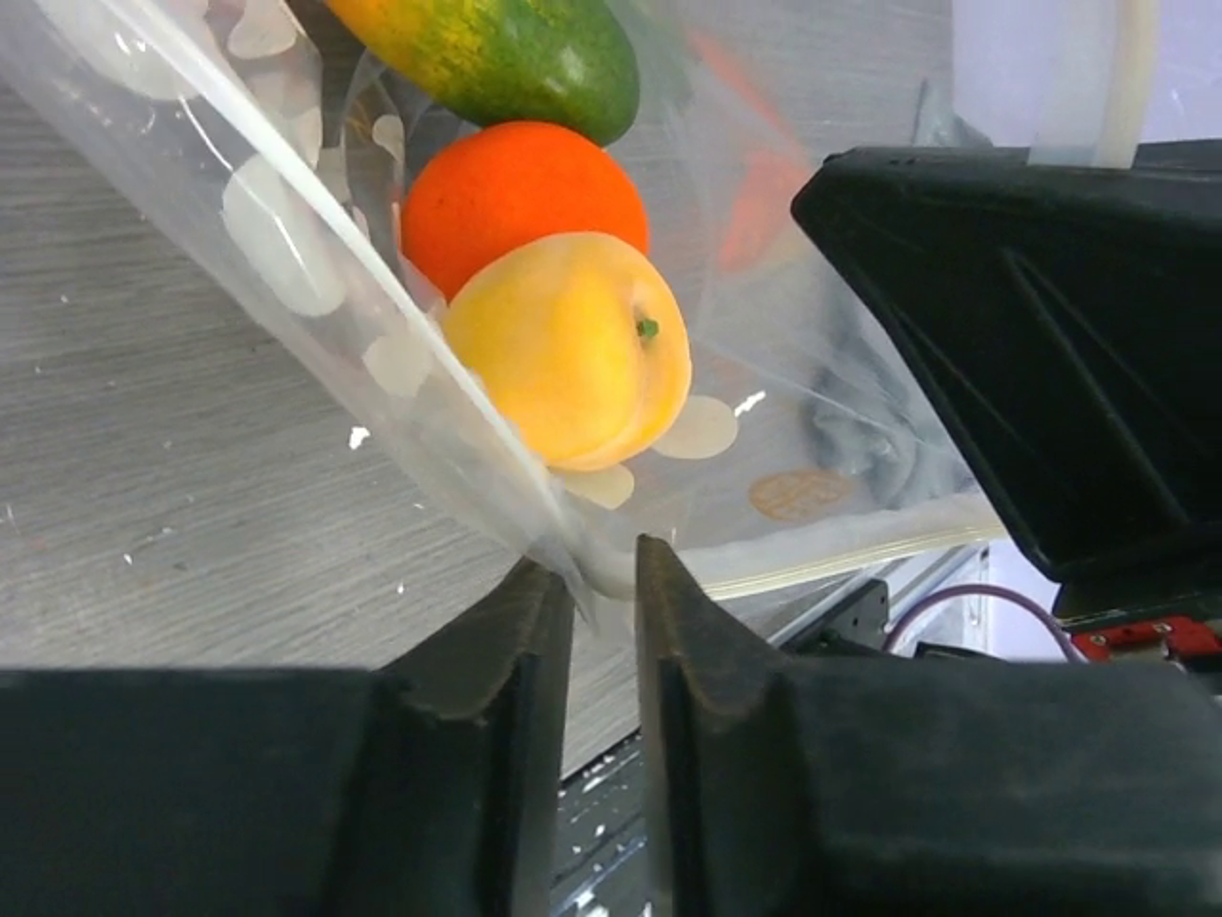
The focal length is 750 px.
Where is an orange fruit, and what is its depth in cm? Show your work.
Position in the image: (516, 182)
Endpoints: (401, 228), (627, 176)
Size in the image = sqrt((627 - 401)^2 + (228 - 176)^2) = 232 px
True size ≈ 7.1 cm
Depth = focal length * true size / size in the image = 750 * 7.1 / 232 = 23.0 cm
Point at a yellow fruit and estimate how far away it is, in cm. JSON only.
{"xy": [569, 333], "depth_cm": 16.6}
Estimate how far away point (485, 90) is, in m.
0.22
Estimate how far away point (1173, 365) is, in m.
0.11
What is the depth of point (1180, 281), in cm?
10.0
